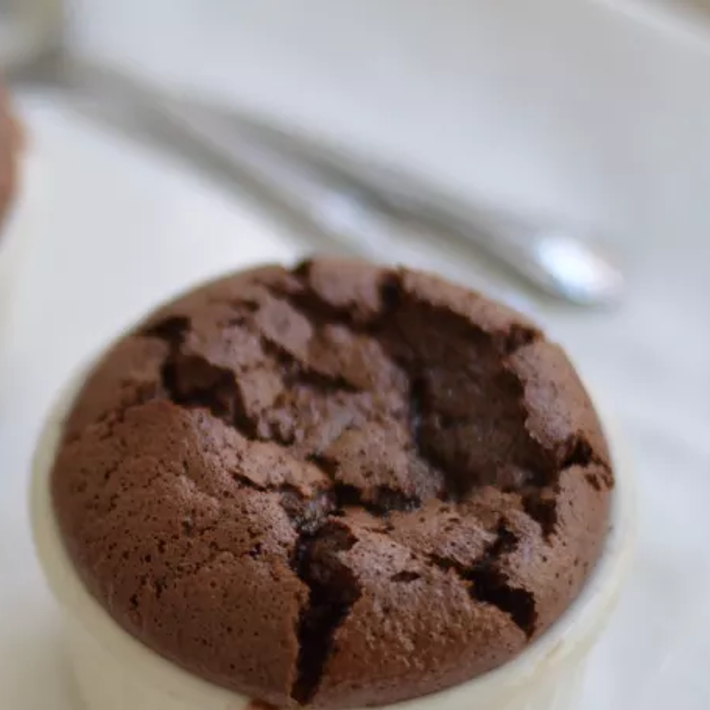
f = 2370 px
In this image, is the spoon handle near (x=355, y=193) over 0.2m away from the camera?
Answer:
yes
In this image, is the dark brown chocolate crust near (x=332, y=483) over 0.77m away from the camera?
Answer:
no
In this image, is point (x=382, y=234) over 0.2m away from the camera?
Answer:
yes
